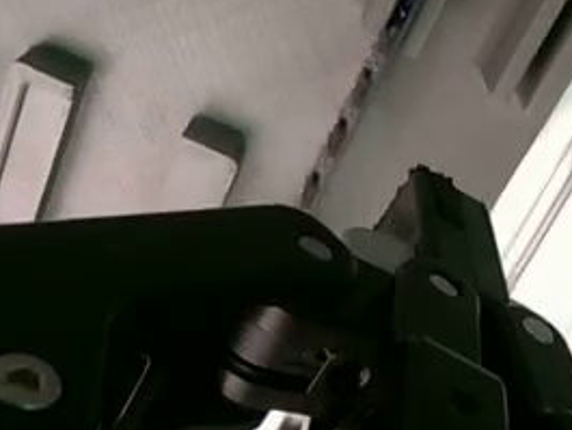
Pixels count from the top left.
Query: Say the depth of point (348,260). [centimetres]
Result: around 11.9 centimetres
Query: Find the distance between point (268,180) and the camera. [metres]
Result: around 0.254 metres
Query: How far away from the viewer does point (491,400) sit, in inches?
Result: around 3.8 inches
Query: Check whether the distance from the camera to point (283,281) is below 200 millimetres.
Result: yes
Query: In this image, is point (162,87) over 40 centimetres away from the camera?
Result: no
